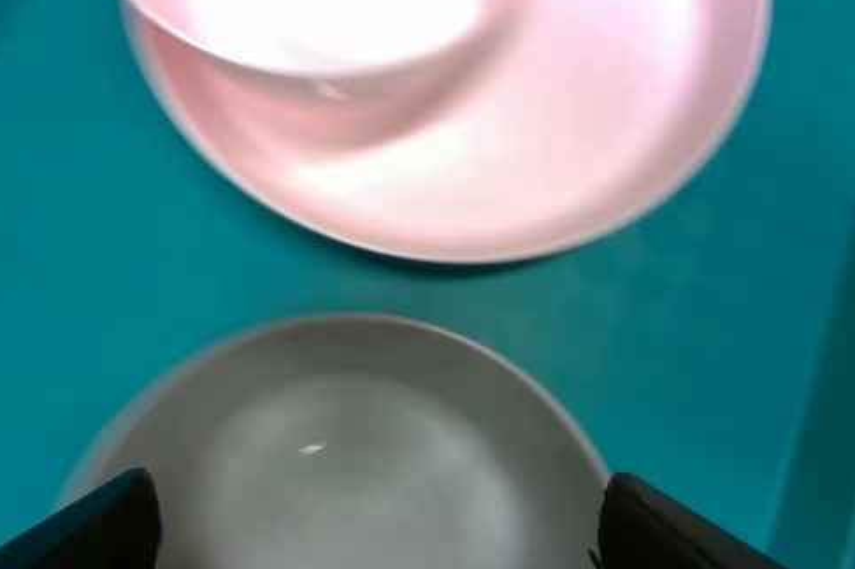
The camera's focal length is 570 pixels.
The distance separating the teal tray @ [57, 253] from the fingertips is 12.6 cm.
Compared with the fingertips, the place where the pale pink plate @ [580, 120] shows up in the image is higher.
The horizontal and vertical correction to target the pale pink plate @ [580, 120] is 6.0 cm to the right and 4.8 cm up.
